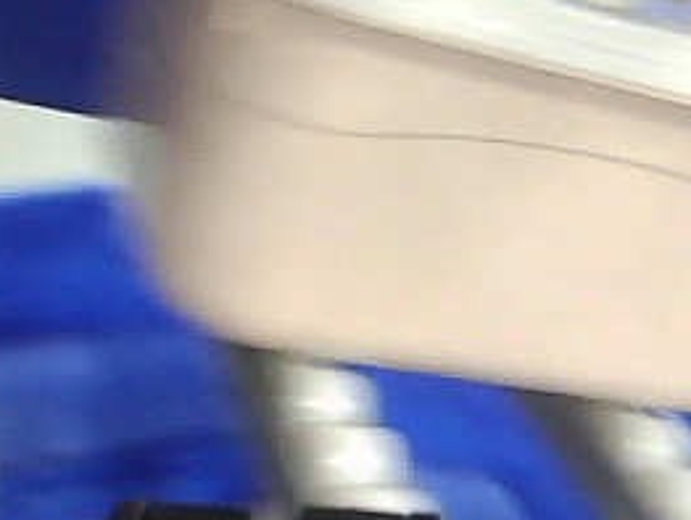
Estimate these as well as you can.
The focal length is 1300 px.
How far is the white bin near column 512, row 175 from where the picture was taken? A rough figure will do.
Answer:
Maybe 44 cm.
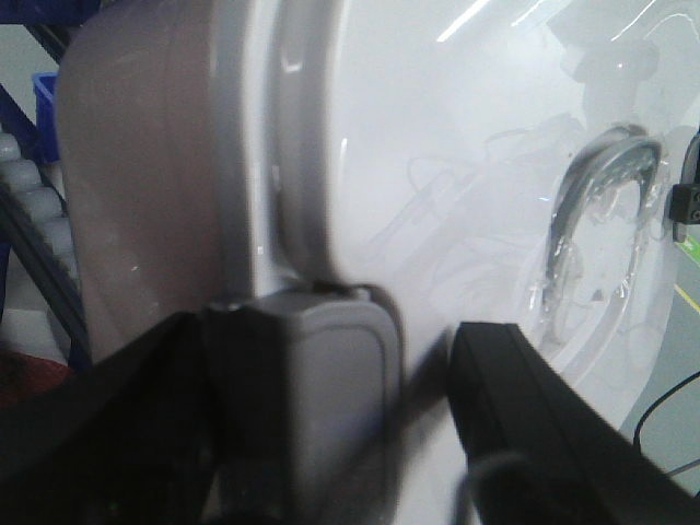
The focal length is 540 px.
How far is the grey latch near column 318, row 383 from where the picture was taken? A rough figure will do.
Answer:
Maybe 8 cm.
